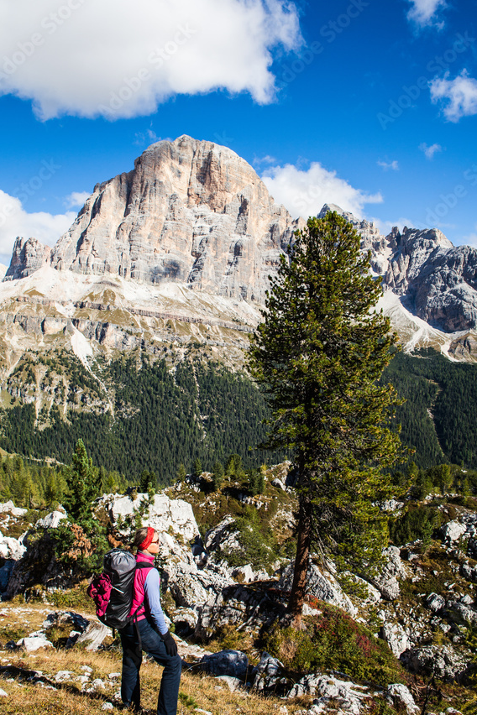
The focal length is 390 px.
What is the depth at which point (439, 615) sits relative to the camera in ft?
108

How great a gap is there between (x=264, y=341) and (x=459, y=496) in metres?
55.1

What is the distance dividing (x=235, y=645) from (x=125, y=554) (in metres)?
12.1

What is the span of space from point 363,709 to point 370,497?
601 centimetres

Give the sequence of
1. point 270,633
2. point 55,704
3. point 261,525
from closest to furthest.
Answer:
point 55,704
point 270,633
point 261,525

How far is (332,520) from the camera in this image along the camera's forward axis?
14.6m

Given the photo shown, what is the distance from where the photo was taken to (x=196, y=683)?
36.6 feet

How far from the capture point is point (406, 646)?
91.0 ft

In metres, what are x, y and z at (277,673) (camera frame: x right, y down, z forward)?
(1.18, 9.65, 12.01)

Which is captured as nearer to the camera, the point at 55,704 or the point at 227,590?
the point at 55,704

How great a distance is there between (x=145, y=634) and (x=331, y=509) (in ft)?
29.3

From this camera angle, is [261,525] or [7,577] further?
[261,525]

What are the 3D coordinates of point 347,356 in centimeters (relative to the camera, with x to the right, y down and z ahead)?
(401, -4, 1450)

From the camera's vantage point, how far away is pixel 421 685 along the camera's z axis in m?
14.2

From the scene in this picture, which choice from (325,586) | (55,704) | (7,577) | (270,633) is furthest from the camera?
(7,577)

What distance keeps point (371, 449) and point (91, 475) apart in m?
21.8

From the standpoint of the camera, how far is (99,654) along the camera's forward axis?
44.8ft

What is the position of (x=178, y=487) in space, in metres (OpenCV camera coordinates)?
(-11.48, 24.69, 73.98)

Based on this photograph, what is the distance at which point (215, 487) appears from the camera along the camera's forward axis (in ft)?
230

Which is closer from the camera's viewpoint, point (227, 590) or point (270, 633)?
point (270, 633)

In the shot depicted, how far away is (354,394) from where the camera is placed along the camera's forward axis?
1401 cm

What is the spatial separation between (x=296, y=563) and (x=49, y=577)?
20197 millimetres

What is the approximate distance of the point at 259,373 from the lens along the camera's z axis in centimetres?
1493
